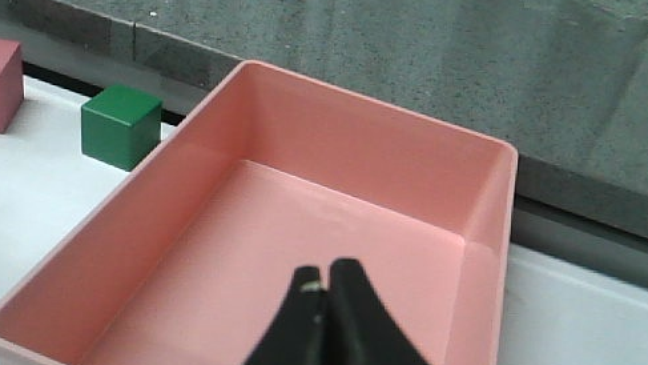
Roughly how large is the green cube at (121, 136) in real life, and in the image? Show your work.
Real size ≈ 7.2 cm
Endpoints: (121, 85), (121, 167)
Size in the image = 167 − 85 = 82 px
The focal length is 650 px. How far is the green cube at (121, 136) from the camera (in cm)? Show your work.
Distance from the camera = focal length × real size ÷ size in the image = 650 × 7.2 ÷ 82 = 57.1 cm
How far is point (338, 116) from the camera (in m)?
0.551
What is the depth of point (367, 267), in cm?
52.0
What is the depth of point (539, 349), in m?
0.492
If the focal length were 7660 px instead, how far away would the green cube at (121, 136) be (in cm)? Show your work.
Distance from the camera = focal length × real size ÷ size in the image = 7660 × 7.2 ÷ 82 = 672.6 cm
